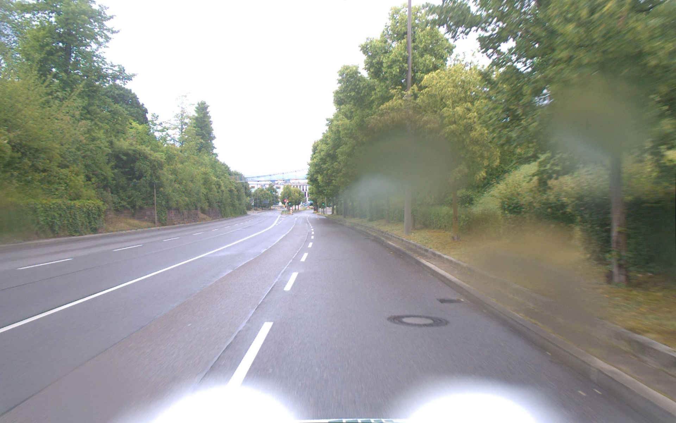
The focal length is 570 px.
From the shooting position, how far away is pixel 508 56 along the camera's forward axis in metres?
7.71

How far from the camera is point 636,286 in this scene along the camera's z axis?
7827mm

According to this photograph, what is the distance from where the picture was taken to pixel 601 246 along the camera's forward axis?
31.8 ft

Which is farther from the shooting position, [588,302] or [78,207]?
[78,207]

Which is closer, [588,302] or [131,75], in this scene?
[588,302]

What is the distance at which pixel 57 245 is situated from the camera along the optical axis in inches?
800

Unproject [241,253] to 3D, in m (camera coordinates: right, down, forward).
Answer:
(-3.39, 1.44, 18.75)

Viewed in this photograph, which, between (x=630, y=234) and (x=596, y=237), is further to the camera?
(x=596, y=237)

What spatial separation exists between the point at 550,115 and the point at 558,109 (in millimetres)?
471

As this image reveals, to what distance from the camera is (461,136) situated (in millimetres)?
16034

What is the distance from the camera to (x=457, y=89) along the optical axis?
55.1ft

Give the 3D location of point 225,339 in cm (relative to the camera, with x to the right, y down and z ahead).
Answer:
(-137, 146, 660)

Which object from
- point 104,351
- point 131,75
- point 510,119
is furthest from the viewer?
point 131,75

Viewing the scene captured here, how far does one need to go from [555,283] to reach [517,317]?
4.83 feet

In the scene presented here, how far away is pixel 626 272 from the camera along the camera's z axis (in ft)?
25.9

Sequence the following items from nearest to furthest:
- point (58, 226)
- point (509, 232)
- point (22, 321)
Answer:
point (22, 321)
point (509, 232)
point (58, 226)

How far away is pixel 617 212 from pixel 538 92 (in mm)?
1929

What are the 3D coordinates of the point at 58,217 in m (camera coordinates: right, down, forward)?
(-11.74, 0.38, 23.42)

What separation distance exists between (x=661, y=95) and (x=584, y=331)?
282cm

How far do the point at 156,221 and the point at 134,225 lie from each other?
3.71m

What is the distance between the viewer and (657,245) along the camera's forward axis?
26.6ft

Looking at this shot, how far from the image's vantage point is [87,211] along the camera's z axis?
26379 millimetres

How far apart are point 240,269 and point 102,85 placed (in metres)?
22.6
